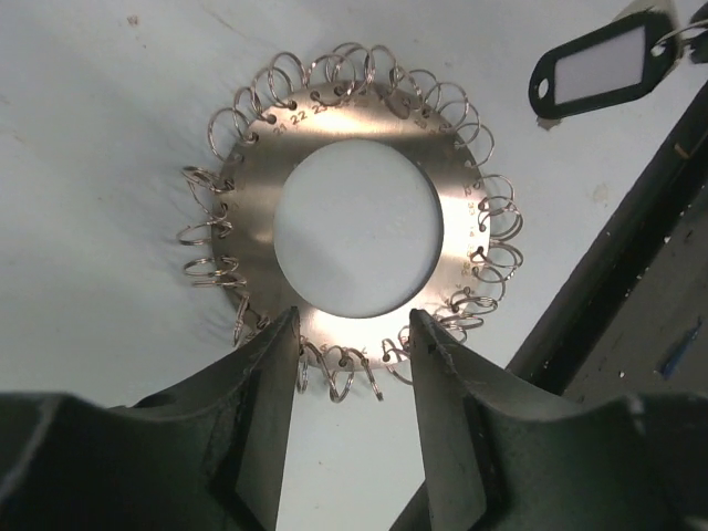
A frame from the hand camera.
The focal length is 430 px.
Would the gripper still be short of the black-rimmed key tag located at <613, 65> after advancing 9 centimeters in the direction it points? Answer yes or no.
No

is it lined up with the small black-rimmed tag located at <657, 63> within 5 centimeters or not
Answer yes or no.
No

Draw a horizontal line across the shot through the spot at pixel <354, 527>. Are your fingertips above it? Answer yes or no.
Yes

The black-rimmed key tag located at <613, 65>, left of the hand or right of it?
right

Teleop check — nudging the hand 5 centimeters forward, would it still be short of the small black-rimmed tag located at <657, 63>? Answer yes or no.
No

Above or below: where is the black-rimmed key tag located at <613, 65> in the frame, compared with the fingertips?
Above

